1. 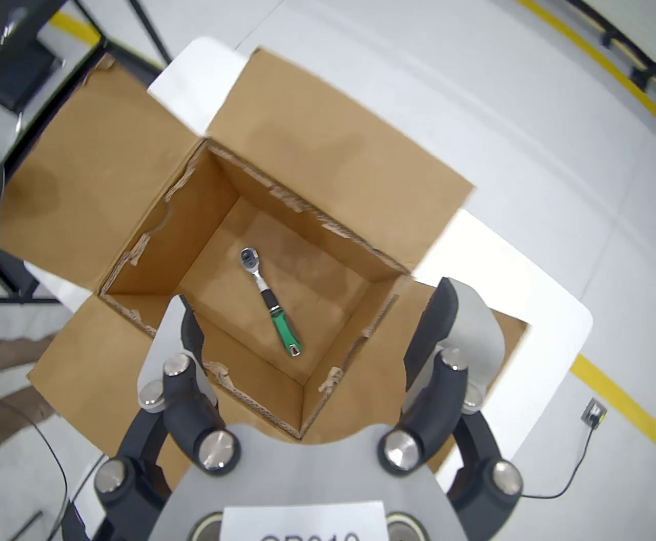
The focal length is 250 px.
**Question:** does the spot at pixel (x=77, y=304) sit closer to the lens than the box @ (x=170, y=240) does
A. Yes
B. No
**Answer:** B.

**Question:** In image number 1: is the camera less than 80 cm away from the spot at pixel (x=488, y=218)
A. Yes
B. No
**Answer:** B.

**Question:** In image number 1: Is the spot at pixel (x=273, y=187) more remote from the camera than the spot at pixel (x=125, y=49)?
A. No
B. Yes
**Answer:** A.

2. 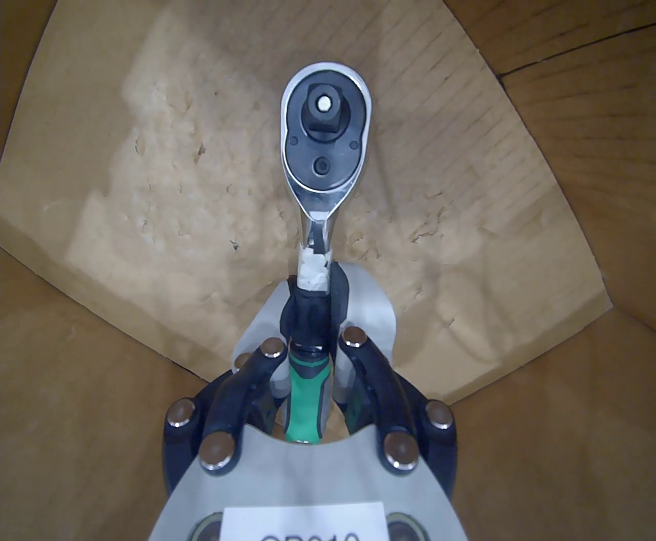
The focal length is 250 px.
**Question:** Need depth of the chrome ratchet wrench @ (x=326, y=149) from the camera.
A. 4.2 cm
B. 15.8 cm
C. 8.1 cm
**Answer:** C.

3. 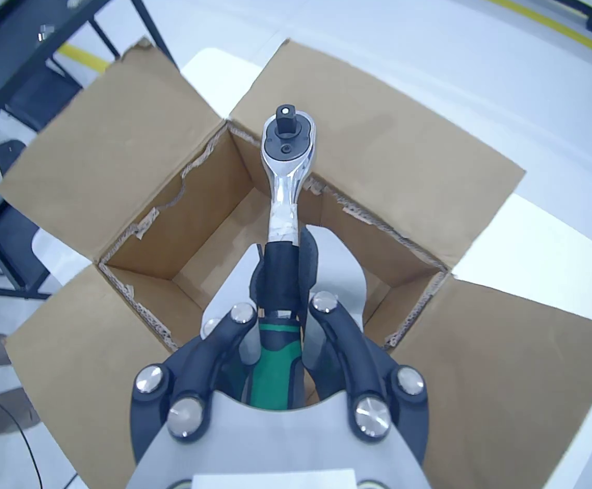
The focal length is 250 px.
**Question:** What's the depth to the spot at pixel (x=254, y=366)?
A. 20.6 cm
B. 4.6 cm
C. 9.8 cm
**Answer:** C.

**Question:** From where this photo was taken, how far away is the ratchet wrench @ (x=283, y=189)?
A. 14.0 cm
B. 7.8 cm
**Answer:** A.

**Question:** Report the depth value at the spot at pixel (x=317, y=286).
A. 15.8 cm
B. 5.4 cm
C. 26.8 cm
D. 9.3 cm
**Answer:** D.

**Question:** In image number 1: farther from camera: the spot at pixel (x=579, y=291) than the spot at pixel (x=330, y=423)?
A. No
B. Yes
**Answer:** B.

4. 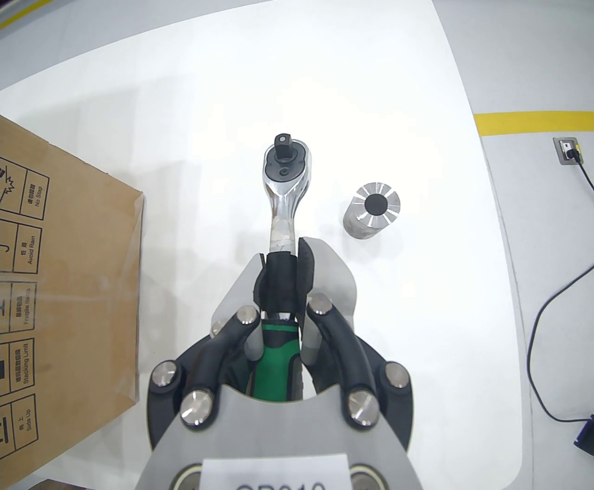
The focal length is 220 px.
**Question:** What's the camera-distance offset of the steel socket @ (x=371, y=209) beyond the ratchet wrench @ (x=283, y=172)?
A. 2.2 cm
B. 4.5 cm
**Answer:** B.

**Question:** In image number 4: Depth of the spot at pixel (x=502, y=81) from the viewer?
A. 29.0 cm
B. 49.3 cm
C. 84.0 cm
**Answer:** C.

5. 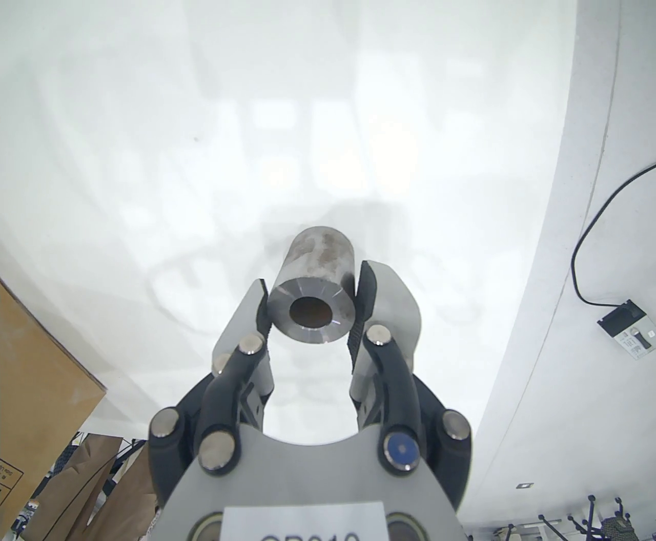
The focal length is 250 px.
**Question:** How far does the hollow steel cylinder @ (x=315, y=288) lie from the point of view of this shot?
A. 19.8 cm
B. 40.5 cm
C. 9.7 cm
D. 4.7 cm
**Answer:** C.

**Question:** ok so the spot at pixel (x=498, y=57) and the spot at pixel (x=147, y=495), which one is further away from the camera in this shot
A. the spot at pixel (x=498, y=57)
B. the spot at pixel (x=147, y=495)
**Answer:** B.

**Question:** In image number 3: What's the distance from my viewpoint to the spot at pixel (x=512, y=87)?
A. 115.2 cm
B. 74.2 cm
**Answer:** A.

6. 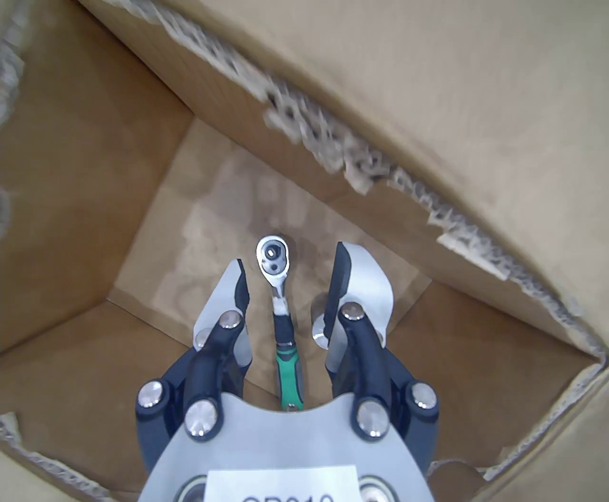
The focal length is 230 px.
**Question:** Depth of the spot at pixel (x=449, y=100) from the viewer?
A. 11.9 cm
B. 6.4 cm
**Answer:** B.

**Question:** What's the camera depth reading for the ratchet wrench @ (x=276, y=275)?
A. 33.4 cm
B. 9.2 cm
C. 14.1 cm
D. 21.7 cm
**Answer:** D.

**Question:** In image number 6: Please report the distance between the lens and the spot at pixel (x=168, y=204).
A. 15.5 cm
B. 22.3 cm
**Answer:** B.

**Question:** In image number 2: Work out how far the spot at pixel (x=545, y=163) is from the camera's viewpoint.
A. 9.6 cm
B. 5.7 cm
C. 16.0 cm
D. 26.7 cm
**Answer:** A.

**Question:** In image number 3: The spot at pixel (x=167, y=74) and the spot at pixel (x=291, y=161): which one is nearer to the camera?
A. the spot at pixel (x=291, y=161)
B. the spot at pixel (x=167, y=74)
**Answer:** A.

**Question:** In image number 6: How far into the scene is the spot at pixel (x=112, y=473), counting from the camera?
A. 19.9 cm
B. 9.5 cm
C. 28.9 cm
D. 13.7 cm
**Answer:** D.

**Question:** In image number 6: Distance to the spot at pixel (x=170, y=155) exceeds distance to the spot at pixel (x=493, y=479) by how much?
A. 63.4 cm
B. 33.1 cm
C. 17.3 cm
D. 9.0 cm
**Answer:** D.

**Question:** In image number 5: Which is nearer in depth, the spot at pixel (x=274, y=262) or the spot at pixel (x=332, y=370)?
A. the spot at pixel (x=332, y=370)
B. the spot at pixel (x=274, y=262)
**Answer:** B.

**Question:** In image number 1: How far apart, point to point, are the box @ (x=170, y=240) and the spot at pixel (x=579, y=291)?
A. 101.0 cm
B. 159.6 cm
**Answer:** B.

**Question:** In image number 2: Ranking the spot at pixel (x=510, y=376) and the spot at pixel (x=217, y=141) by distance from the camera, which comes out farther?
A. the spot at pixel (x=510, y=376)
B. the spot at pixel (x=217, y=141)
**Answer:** A.

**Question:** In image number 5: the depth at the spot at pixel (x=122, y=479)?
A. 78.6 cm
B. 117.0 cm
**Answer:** A.

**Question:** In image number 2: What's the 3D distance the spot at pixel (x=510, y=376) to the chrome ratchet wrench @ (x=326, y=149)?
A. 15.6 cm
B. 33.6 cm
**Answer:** A.

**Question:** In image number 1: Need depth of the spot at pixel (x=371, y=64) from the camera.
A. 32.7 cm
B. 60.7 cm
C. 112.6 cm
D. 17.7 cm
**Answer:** C.

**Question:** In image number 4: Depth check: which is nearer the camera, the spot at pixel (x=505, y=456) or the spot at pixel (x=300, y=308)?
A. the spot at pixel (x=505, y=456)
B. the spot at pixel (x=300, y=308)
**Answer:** B.

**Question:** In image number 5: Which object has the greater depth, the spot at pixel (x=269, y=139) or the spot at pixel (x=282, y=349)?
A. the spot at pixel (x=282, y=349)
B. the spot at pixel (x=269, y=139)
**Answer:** A.

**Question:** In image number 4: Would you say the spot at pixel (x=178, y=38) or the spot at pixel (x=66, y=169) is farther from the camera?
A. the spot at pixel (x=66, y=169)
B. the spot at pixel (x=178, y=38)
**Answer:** B.

